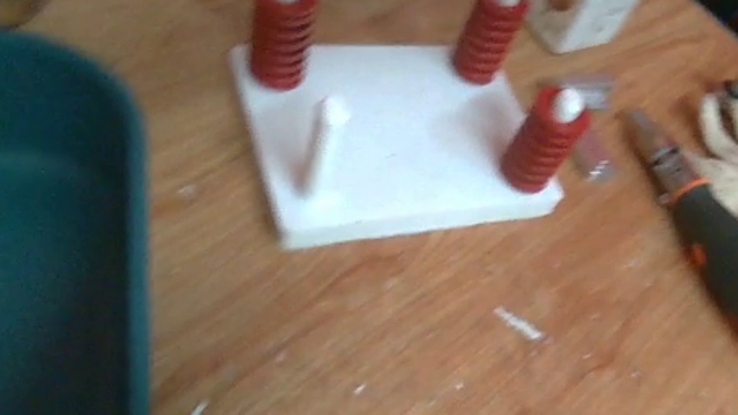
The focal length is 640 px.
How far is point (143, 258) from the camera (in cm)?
20.8
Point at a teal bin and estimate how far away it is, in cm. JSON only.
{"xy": [31, 159], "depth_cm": 27.8}
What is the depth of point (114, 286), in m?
0.264
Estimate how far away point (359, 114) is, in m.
0.339
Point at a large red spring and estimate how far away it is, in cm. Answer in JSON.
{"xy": [495, 18], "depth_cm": 34.2}
